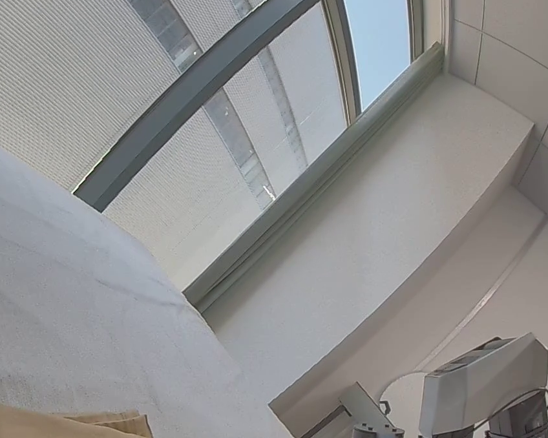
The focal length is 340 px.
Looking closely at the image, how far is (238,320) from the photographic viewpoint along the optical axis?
2061mm

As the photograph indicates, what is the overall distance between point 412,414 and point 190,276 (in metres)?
1.913

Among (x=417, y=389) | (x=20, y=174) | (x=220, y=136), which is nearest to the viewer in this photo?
(x=20, y=174)

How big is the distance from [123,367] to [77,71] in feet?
3.849

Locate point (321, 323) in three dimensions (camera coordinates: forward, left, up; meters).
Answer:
(2.012, -0.303, -0.600)

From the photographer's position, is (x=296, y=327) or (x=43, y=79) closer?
(x=43, y=79)

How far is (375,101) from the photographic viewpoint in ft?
8.157

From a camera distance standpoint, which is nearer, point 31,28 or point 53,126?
point 31,28

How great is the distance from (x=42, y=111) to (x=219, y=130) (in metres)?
0.833

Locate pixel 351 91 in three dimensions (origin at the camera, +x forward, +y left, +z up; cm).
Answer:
(238.9, -54.2, 85.0)

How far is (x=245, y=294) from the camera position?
2.131 m

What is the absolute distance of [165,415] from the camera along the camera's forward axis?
0.385 meters

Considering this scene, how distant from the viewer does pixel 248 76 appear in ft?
5.498

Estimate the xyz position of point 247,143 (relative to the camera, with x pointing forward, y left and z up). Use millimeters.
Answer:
(1900, 131, 409)

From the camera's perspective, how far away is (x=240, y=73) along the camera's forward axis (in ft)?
5.339

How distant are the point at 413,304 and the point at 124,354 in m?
2.611

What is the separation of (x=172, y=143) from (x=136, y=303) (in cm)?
99.9

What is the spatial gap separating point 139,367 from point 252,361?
1.629 m

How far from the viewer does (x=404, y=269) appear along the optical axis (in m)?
2.104

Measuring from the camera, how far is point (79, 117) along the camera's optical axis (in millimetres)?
1214

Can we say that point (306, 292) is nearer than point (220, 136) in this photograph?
No

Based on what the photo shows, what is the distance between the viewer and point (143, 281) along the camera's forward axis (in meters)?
0.936

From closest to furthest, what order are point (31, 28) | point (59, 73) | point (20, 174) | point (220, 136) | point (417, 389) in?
point (20, 174) → point (31, 28) → point (59, 73) → point (220, 136) → point (417, 389)
